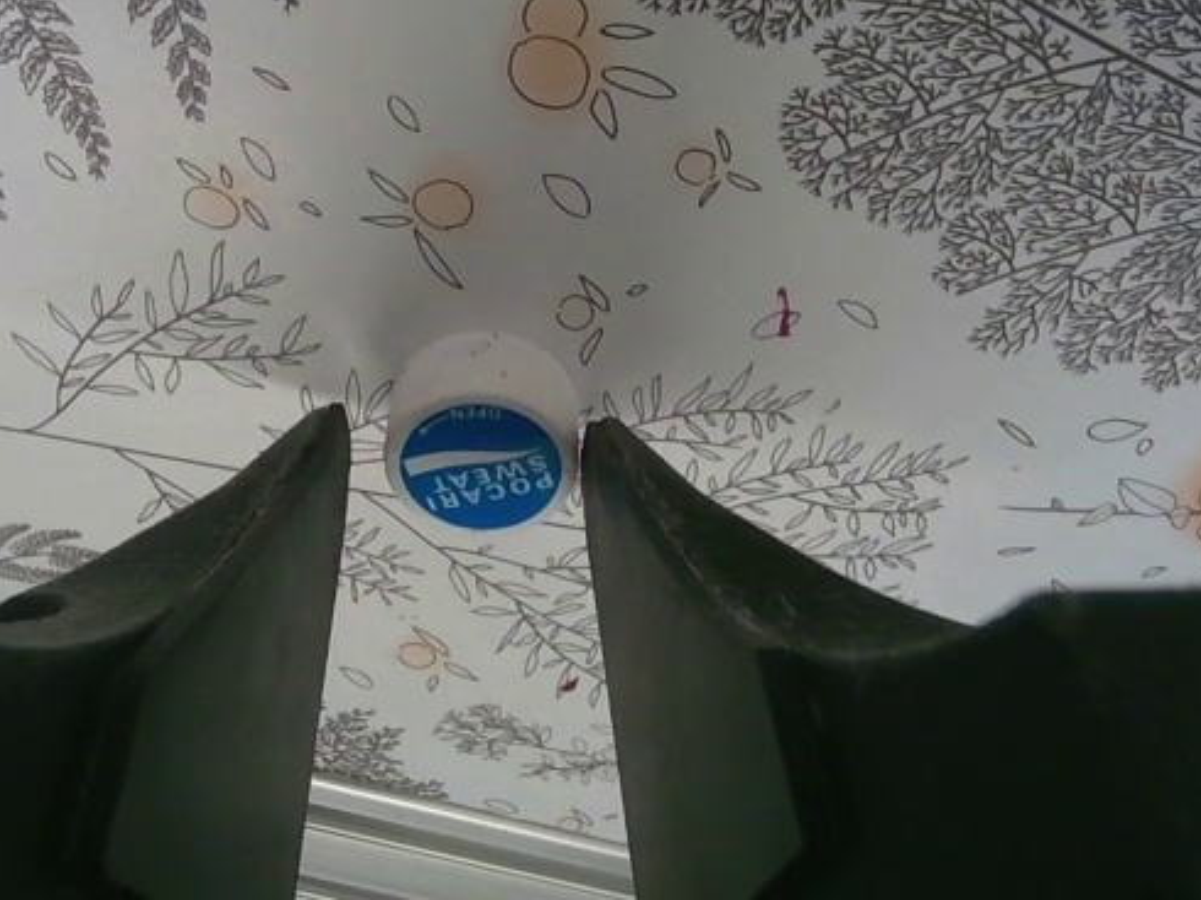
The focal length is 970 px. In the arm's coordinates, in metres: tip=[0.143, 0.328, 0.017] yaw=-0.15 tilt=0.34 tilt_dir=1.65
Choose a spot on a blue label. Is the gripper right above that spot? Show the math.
Blue label: at (481, 464)
Spot straight below the gripper: (461, 431)
Error right in the picture ≈ 0.004 m
Error up in the picture ≈ 0.000 m
Picture right, in the arm's axes = (cos(yaw), sin(yaw)) = (cos(-0.15), sin(-0.15)) = (0.989, -0.149)
Picture up, in the arm's axes = (-sin(yaw), cos(yaw)) = (0.149, 0.989)
Move = error right · picture right + error up · picture up = 0.004 · (0.989, -0.149) + 0.000 · (0.149, 0.989) = (0.004, -0.001) m
Target = tip + move = (0.143, 0.328) + (0.004, -0.001) = (0.147, 0.327) m
Distance to move = √(0.004² + (-0.001)²) = 0.004 m
Lined up (within 0.02 m)? 0.004 < 0.02, so yes
